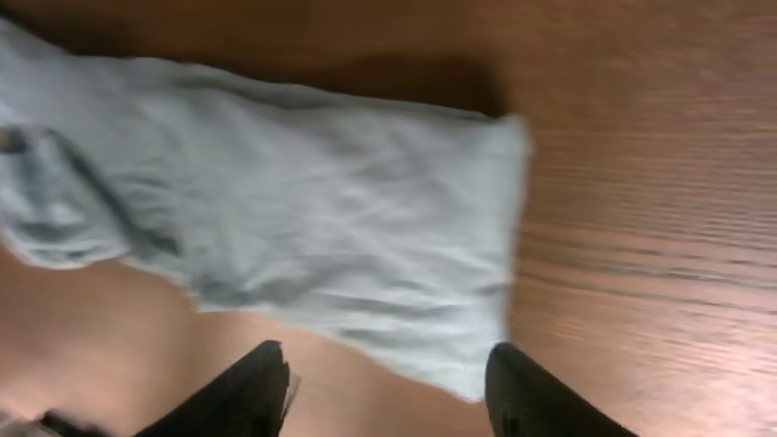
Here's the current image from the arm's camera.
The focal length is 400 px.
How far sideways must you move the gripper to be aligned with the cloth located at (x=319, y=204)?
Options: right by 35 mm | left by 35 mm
left by 35 mm
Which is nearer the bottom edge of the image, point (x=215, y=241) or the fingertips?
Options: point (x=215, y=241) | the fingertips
the fingertips
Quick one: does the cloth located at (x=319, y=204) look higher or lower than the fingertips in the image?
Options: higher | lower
higher
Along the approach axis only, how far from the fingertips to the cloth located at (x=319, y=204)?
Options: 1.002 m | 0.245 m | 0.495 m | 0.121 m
0.121 m
